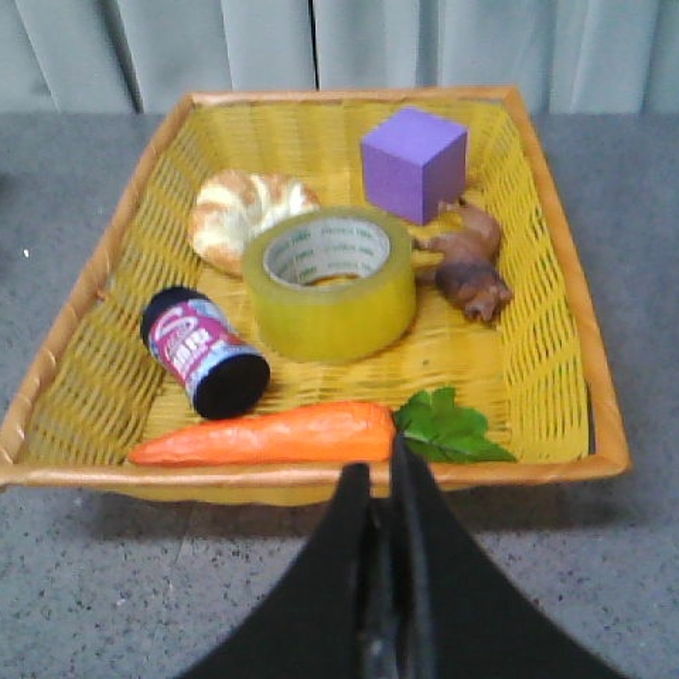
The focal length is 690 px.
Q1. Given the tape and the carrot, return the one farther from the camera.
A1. My answer is the tape.

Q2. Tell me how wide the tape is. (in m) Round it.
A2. 0.10 meters

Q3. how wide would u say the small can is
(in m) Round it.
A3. That'd be about 0.04 meters.

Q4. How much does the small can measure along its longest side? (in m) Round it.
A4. 0.09 meters or so.

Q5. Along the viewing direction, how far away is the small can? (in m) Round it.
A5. About 0.38 meters from the camera.

